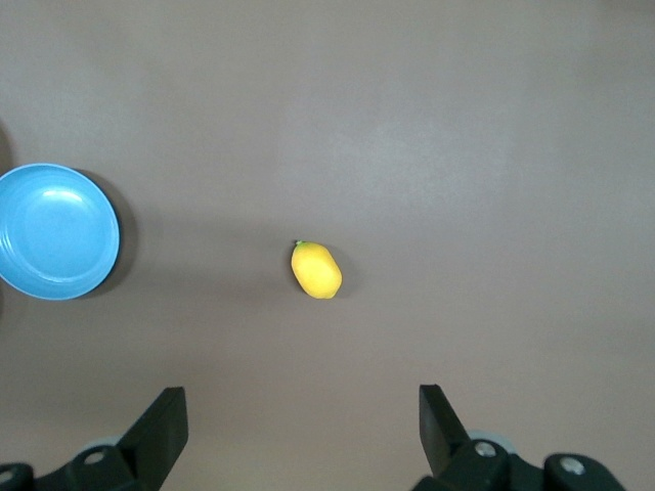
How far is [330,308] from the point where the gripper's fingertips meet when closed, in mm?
442

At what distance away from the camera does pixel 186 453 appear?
0.64 m

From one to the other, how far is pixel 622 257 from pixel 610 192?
10.1cm

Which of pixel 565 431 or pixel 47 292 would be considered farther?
pixel 565 431

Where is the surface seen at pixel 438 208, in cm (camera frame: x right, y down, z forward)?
(16.0, -5.7, 58.4)

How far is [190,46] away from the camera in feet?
1.80

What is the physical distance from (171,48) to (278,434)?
601mm

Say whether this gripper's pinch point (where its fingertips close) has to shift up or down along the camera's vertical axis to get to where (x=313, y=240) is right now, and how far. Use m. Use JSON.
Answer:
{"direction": "up", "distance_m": 0.069}

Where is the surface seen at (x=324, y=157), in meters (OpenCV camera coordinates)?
(-0.007, -0.130, 0.572)

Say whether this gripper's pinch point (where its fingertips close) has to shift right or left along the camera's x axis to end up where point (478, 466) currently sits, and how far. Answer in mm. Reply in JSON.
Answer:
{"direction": "right", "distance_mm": 48}

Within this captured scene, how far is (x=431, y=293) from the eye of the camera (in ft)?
1.97

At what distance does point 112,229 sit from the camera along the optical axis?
1.869 feet

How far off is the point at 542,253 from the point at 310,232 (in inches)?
13.83

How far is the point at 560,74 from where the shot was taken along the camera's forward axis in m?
0.56

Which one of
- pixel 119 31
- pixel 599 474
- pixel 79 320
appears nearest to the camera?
pixel 599 474

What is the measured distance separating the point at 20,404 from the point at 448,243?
714 millimetres

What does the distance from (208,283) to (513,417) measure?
527 mm

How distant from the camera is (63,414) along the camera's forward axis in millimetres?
625

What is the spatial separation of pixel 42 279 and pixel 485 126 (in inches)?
27.02

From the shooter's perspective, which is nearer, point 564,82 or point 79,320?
point 564,82

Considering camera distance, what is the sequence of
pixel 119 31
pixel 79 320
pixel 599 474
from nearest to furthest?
pixel 599 474, pixel 119 31, pixel 79 320

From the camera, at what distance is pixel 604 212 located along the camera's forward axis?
0.59 meters

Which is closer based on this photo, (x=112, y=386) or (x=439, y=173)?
(x=439, y=173)

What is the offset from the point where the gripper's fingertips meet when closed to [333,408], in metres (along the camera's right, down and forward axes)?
(0.016, 0.197, 0.463)

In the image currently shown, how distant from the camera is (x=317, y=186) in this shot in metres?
0.58

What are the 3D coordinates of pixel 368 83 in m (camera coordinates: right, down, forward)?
(0.055, -0.232, 0.558)

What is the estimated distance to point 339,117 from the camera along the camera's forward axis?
56.4 centimetres
